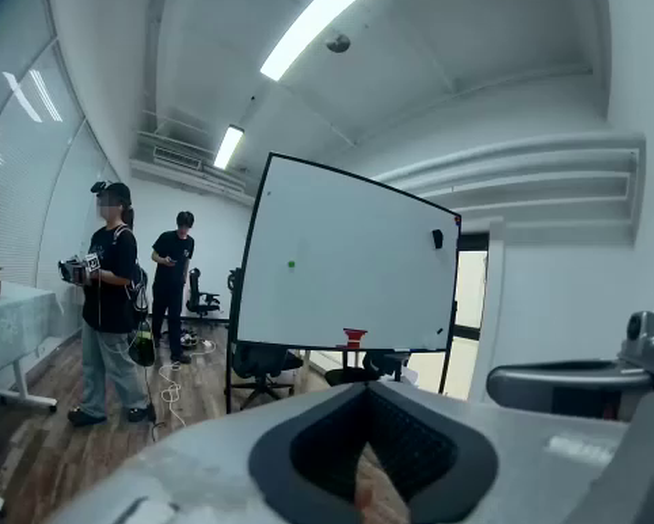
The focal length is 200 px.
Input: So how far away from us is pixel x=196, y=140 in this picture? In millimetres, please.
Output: 3151 mm
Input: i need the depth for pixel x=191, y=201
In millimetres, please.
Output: 3888 mm
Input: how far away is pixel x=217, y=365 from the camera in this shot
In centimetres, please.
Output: 222.7 cm
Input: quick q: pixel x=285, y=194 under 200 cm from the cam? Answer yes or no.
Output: Yes
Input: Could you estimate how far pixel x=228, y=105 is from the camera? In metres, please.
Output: 2.388 m
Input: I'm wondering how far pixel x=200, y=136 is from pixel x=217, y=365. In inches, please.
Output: 141.8 in
